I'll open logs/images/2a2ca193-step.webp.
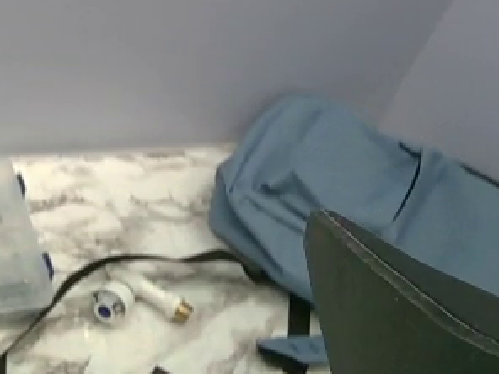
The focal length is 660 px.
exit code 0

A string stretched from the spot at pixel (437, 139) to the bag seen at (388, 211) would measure 31.4 cm.
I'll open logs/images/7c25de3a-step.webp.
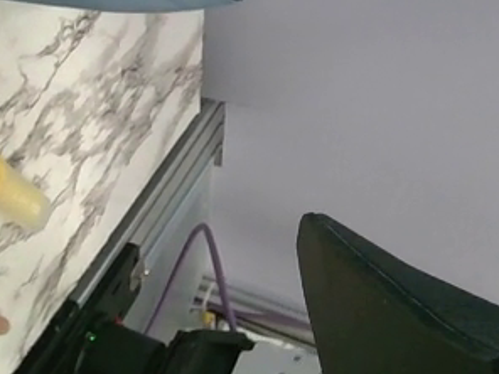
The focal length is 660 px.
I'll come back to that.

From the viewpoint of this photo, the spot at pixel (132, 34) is 45.7 cm away.
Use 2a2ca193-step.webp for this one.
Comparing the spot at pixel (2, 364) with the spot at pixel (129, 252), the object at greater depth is the spot at pixel (129, 252).
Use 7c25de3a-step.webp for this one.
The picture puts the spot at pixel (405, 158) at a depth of 68.7 cm.
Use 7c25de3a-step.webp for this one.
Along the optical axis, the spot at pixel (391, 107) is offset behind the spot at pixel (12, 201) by 31.6 cm.
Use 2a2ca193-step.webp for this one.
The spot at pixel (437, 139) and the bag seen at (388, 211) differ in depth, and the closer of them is the bag seen at (388, 211).
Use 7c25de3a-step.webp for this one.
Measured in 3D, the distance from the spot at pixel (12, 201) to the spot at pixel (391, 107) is 41.6 cm.
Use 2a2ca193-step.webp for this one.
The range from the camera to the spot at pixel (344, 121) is 92.4 cm.
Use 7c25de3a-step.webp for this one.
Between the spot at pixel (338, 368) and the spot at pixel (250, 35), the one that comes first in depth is the spot at pixel (338, 368).
